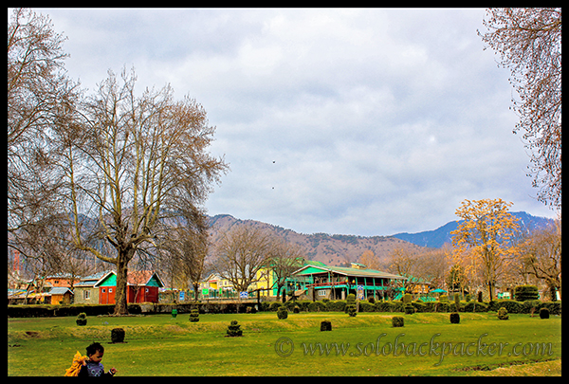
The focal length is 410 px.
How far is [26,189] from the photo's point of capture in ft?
49.3

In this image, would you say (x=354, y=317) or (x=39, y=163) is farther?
(x=354, y=317)

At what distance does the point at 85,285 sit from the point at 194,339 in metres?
51.5

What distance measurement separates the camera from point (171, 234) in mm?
31391

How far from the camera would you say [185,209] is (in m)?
31.9

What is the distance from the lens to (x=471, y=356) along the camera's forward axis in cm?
1240

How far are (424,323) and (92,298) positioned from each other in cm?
5040

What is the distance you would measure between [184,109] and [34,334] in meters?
20.3

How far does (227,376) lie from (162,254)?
2371 centimetres

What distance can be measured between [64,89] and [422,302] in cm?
3713

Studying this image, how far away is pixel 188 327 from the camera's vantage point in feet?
71.1

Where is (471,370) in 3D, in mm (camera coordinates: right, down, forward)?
(4621, 4398, 10062)

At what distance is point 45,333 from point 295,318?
54.5ft

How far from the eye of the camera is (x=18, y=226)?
1552 cm

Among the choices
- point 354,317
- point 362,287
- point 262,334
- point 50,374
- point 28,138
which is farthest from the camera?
point 362,287

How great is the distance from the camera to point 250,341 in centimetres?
1719

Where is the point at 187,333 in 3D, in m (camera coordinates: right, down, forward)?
(-4.96, 7.21, 20.81)

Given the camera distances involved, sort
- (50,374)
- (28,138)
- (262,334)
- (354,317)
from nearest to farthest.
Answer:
(50,374) → (28,138) → (262,334) → (354,317)

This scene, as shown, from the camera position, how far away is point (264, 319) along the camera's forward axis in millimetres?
30594

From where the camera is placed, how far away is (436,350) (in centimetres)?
1411

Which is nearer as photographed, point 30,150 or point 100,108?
point 30,150

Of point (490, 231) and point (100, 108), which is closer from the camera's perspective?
point (100, 108)

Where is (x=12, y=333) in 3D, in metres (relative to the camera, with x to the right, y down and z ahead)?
(-11.58, 6.02, 17.39)
